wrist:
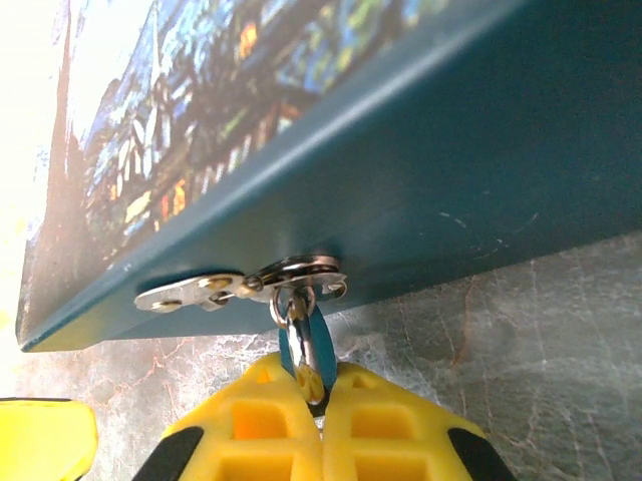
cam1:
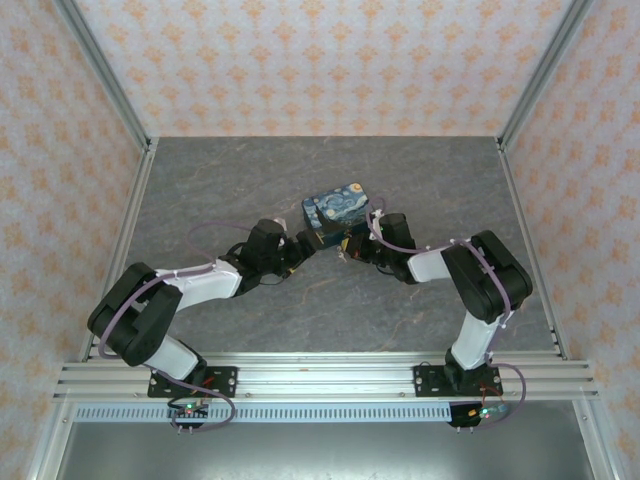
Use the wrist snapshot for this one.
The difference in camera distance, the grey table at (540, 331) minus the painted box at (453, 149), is 1.7 in.
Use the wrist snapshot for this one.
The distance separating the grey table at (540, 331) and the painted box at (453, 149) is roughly 2.4 in.
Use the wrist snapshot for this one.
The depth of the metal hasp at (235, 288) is 2.7 in.
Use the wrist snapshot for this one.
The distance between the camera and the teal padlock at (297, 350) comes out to 3.0 in.
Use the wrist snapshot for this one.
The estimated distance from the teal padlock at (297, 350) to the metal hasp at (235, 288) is 0.7 in.
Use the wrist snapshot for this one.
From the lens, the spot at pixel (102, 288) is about 2.7 in away.
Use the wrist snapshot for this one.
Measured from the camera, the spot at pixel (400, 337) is 4.2 in away.
